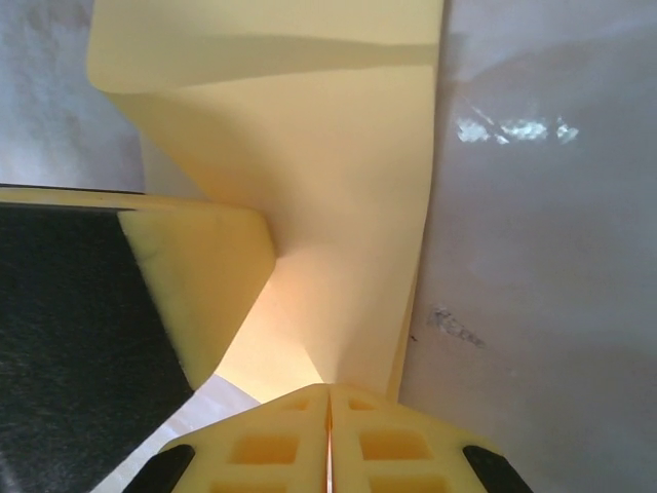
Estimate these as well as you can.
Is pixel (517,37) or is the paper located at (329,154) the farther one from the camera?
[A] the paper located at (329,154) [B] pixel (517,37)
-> A
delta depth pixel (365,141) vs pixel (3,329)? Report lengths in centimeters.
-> 2.9 cm
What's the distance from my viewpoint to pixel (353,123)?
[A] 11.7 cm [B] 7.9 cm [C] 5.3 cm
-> B
